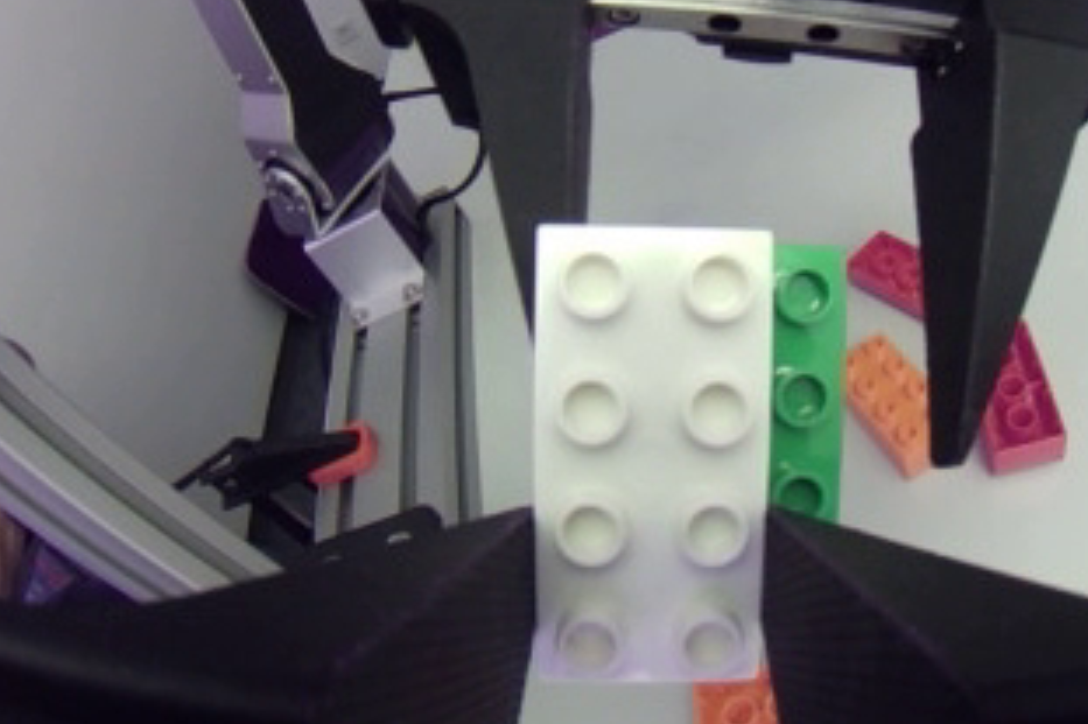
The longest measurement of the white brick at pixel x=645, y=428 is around 6.3 cm.
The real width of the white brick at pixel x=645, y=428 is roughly 3.2 cm.
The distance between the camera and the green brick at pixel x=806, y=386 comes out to 12.2 cm.
